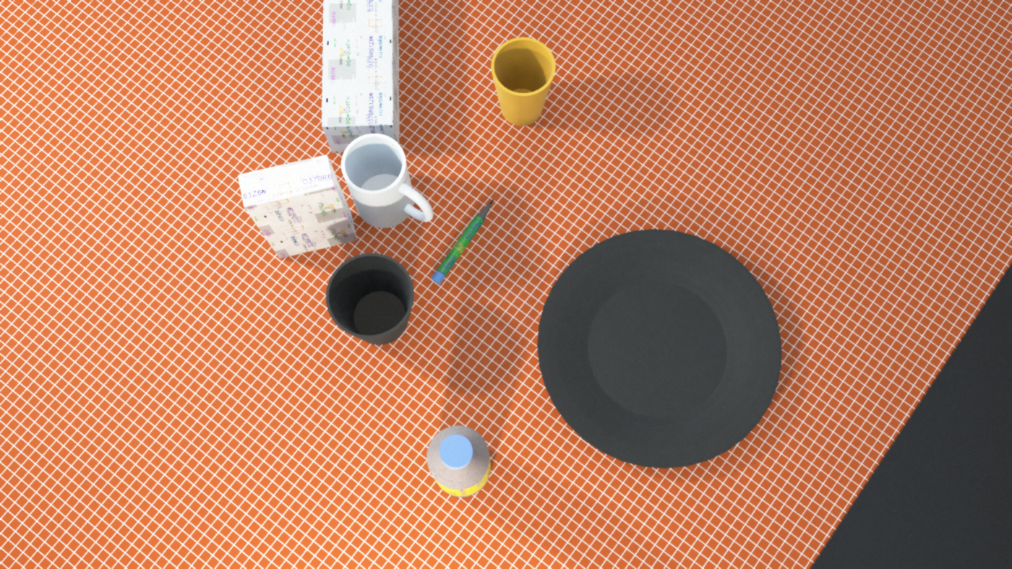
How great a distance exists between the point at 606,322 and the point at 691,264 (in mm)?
114

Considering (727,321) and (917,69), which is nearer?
(727,321)

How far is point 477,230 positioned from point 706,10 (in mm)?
385

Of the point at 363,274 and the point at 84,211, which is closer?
the point at 363,274

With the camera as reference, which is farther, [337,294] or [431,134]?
[431,134]

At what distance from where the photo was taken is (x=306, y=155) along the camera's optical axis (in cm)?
122.4

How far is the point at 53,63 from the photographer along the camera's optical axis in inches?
49.35

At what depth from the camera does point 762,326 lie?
1157 millimetres

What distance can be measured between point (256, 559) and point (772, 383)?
56.6 cm

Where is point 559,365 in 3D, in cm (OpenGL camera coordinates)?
(5.6, -8.6, -114.6)

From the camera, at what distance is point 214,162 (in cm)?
122.2

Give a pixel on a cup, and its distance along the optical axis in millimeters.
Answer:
(371, 297), 1176 millimeters

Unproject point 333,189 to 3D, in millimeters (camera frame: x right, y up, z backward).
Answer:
(-166, 92, -1040)

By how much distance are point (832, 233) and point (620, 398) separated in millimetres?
305

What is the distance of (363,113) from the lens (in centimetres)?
115.8

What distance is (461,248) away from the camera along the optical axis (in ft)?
3.885

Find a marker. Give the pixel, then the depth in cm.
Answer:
[460,245], 118.4 cm

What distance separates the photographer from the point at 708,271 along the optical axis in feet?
3.860

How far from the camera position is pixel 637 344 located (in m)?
1.163
